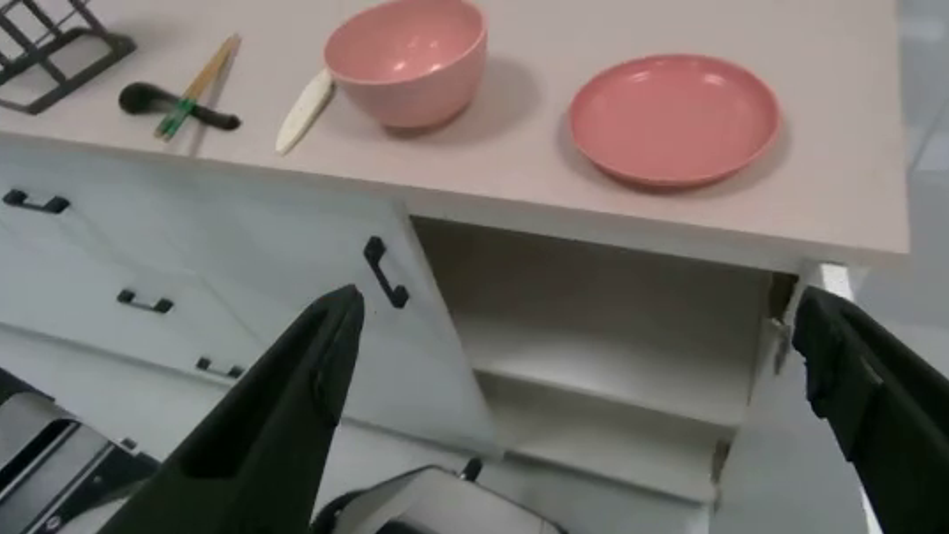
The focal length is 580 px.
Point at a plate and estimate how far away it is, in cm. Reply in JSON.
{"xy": [674, 114], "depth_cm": 50.4}
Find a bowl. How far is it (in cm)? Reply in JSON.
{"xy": [407, 50], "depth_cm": 56.0}
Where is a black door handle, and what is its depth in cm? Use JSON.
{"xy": [128, 297], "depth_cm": 99.4}
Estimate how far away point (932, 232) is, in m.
1.04
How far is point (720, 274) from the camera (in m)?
0.82
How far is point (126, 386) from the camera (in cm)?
138.9
